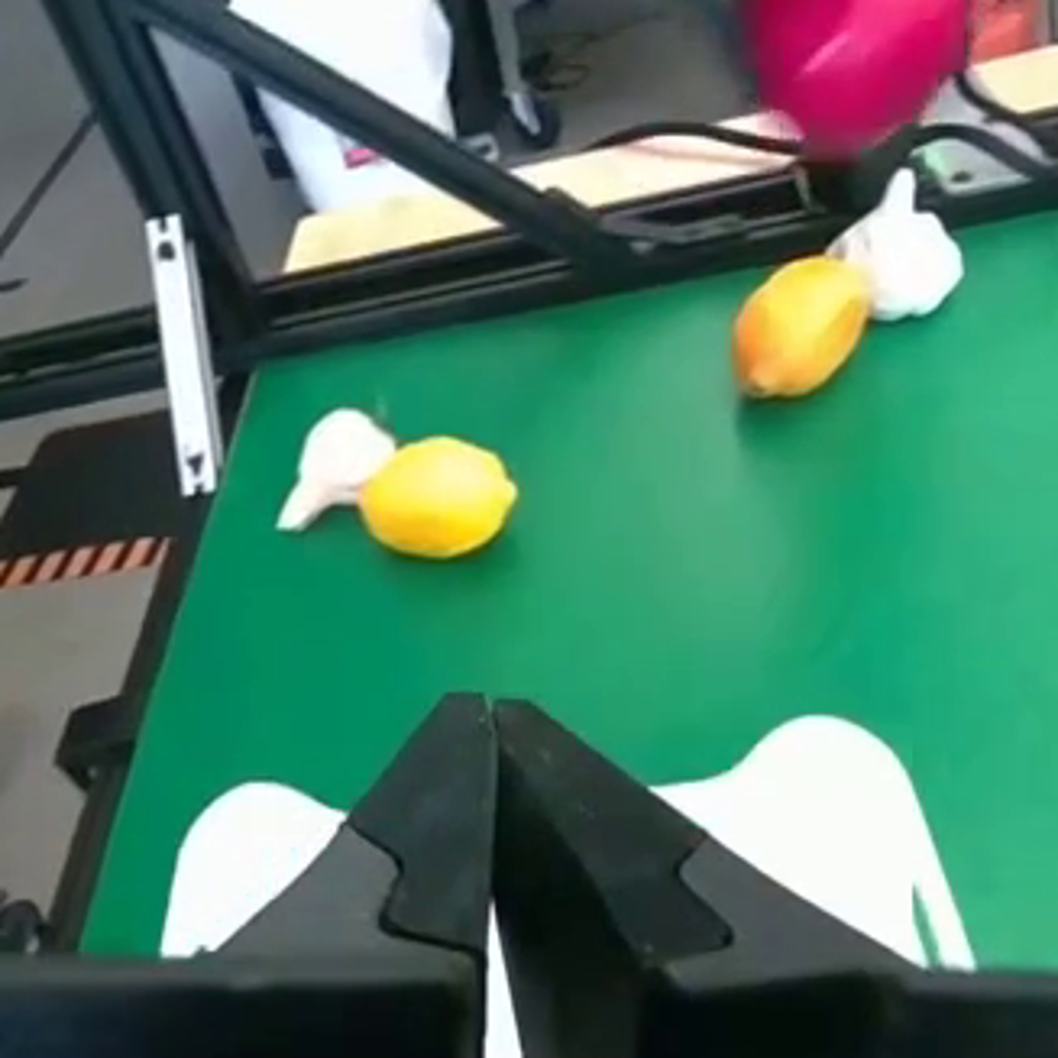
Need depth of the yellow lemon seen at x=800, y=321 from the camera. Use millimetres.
460mm.
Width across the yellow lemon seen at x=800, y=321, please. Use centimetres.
5.1cm.
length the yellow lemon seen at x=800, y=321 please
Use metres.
0.072m.
